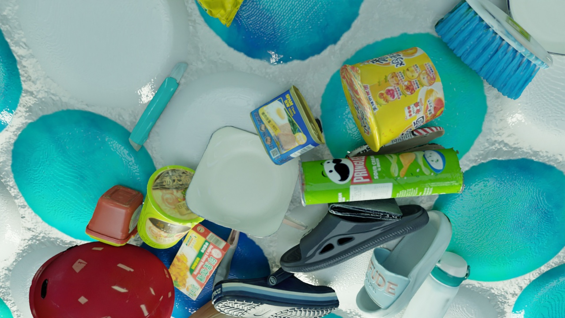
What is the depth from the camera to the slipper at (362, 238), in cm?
70.8
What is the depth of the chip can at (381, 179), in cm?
61.5
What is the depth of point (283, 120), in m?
0.613
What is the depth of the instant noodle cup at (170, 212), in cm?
69.1
